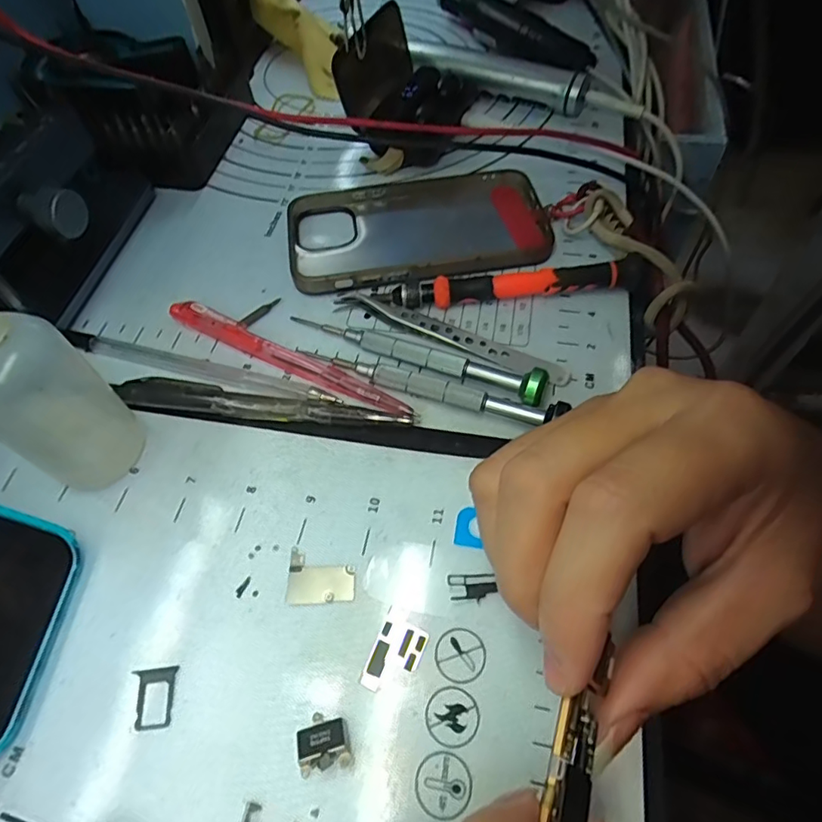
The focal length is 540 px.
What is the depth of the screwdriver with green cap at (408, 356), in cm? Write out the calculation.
Opposite edges: (294, 317), (543, 398)
Actual size across the view ~ 11.6 cm
Apparent size = sqrt((543 - 294)**2 + (398 - 317)**2) = 262 px
Depth = focal length * actual size / apparent size = 540 * 11.6 / 262 = 23.9 cm
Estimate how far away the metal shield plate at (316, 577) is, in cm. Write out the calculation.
Opposite edges: (287, 578), (355, 578)
Actual size across the view ~ 2.5 cm
Apparent size = 355 - 287 = 68 px
Depth = focal length * actual size / apparent size = 540 * 2.5 / 68 = 19.9 cm
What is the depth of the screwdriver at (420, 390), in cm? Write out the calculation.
Opposite edges: (304, 353), (570, 410)
Actual size across the view ~ 11.6 cm
Apparent size = sqrt((570 - 304)**2 + (410 - 353)**2) = 272 px
Depth = focal length * actual size / apparent size = 540 * 11.6 / 272 = 23.0 cm
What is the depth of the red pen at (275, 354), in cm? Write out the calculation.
Opposite edges: (171, 306), (413, 417)
Actual size across the view ~ 11.9 cm
Apparent size = sqrt((413 - 171)**2 + (417 - 306)**2) = 266 px
Depth = focal length * actual size / apparent size = 540 * 11.9 / 266 = 24.2 cm
